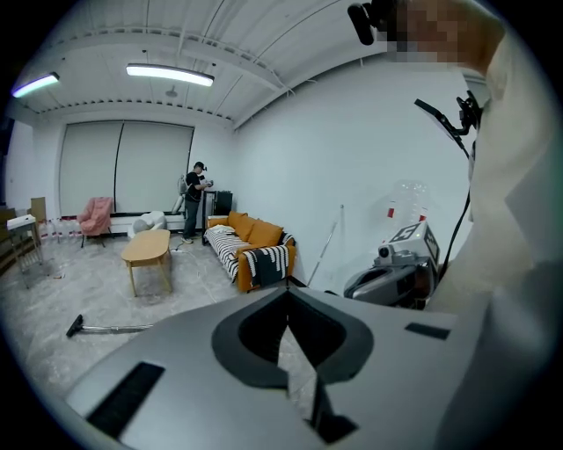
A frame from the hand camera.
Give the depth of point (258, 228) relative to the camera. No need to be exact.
1.8 metres
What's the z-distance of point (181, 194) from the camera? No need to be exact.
2.3 metres
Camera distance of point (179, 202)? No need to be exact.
2.3 metres
